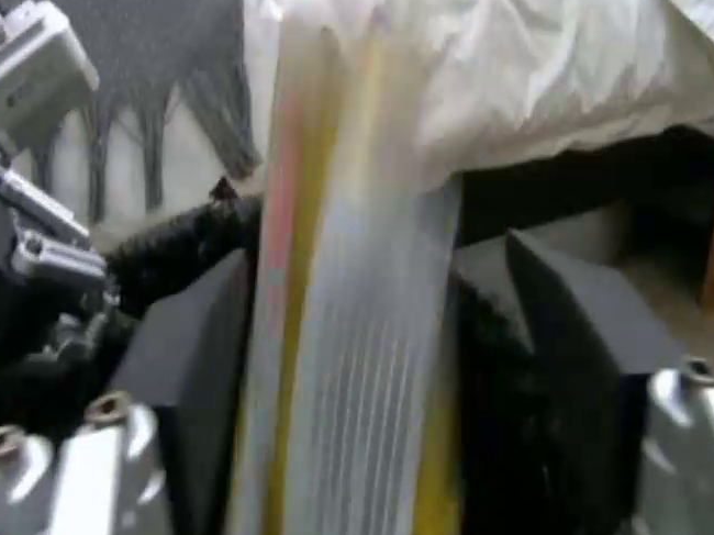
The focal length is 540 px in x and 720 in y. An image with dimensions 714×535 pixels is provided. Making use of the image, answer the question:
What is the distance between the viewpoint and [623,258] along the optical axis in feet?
4.498

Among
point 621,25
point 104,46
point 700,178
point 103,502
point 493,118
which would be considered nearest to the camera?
point 103,502

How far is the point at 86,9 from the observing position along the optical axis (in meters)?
0.483

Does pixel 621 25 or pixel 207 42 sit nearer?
pixel 207 42

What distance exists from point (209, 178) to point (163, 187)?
0.048 m

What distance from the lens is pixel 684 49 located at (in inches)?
36.66

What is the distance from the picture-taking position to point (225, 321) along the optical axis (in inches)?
4.45

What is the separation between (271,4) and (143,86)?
0.150 m

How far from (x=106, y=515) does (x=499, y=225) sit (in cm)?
89.8

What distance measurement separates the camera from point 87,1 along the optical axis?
482mm

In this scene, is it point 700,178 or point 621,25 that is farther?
point 700,178

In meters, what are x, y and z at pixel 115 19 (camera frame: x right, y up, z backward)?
(-0.231, 0.178, -0.496)

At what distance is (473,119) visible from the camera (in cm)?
72.4

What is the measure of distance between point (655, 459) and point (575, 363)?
0.84 inches

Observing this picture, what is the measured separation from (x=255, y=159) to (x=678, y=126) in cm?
94.9

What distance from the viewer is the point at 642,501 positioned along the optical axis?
0.087 m

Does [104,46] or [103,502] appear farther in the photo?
[104,46]

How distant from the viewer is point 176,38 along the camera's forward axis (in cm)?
52.2

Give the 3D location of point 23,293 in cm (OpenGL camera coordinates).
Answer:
(-12.4, -0.7, -19.6)

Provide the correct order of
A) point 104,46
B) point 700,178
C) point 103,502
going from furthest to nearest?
point 700,178, point 104,46, point 103,502

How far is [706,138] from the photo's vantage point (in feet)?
3.824

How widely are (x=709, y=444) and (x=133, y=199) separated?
0.528 m

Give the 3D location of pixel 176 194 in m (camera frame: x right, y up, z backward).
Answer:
(-0.185, 0.056, -0.543)
